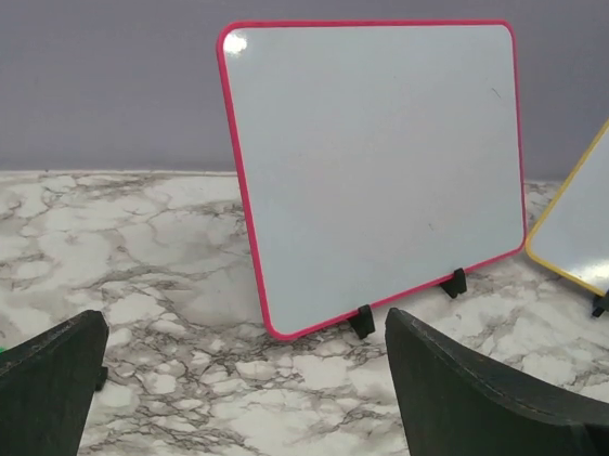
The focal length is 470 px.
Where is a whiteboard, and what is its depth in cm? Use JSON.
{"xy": [372, 104], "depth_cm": 49.2}
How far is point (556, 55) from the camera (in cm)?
70.2
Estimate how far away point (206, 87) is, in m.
0.629
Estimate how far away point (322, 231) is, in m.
0.477
